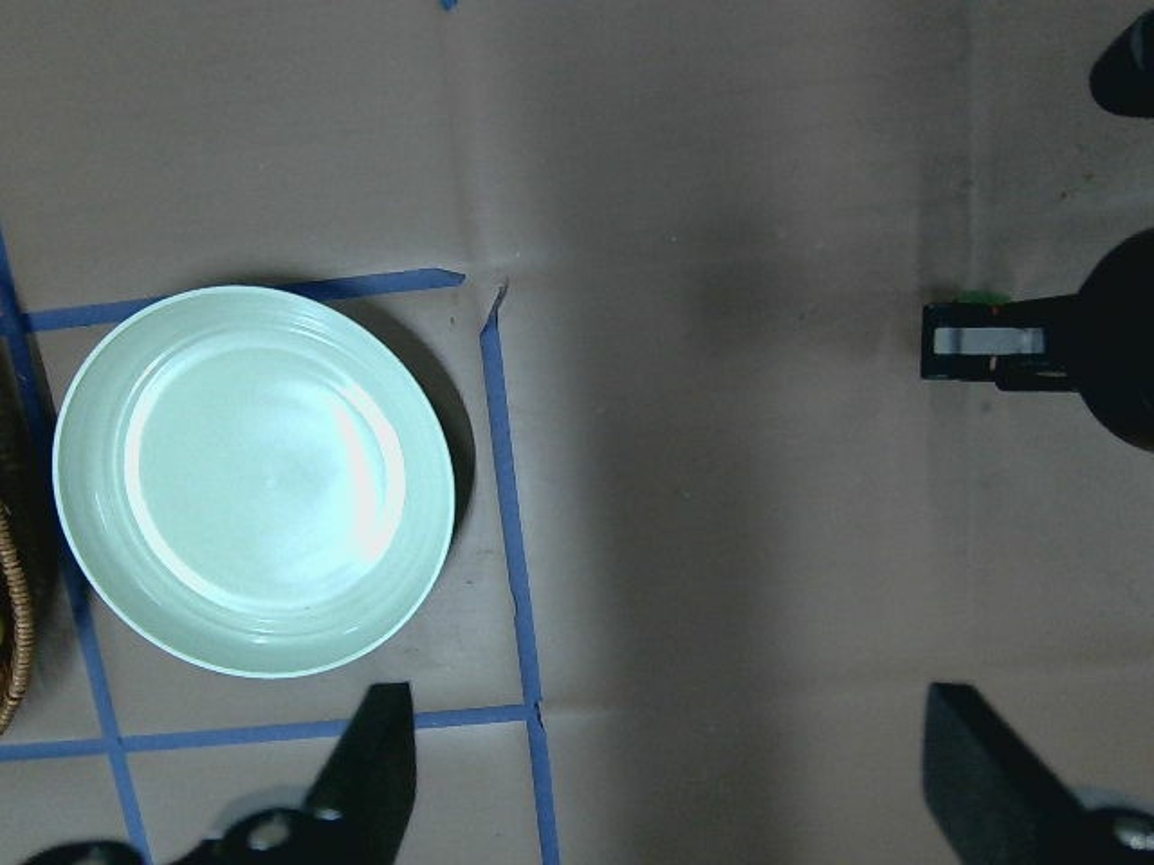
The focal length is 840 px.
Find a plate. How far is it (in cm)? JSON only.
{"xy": [255, 469], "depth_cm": 42.6}
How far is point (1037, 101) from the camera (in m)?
0.392
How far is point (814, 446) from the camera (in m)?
0.424
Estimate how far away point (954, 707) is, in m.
0.136
